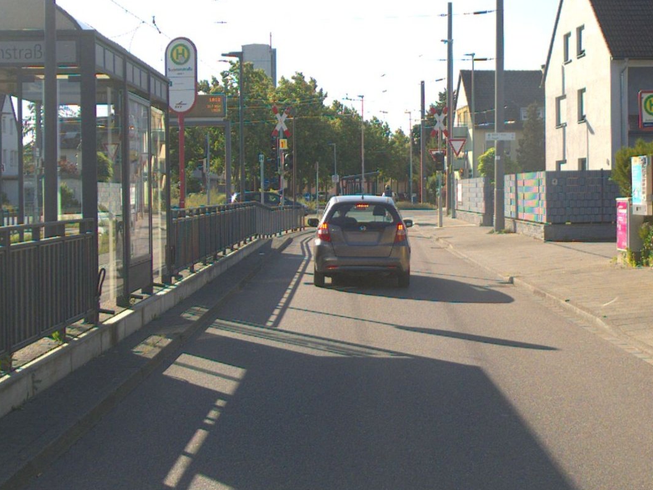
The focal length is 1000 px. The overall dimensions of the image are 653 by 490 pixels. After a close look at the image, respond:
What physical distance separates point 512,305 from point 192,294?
466 cm

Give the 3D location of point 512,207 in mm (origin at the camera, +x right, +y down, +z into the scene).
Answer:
(6363, -1215, 34008)

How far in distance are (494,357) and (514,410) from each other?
2368 millimetres

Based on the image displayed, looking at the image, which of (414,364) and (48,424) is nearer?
(48,424)

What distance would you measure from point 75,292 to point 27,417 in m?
2.45

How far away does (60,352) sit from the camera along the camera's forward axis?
307 inches

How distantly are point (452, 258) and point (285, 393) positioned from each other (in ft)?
56.0

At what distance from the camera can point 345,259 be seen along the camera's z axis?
1634 centimetres

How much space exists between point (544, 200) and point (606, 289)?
13.7 meters

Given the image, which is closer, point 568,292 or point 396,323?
point 396,323

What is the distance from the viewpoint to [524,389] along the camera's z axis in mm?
8098

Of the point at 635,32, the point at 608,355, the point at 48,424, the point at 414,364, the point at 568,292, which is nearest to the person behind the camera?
the point at 48,424

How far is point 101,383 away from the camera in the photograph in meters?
7.68

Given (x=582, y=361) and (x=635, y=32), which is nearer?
(x=582, y=361)

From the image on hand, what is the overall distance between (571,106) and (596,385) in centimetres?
3920

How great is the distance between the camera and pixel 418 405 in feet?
24.2

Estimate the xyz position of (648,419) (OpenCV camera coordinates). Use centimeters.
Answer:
(230, 118, 711)

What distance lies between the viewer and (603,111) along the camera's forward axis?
135 feet

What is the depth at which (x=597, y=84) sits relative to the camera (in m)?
41.9

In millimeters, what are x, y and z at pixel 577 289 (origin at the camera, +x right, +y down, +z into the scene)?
(3903, 653, 15399)

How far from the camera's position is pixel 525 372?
8851 millimetres

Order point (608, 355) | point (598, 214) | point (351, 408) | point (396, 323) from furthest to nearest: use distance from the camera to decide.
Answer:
point (598, 214) → point (396, 323) → point (608, 355) → point (351, 408)

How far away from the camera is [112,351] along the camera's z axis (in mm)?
9200
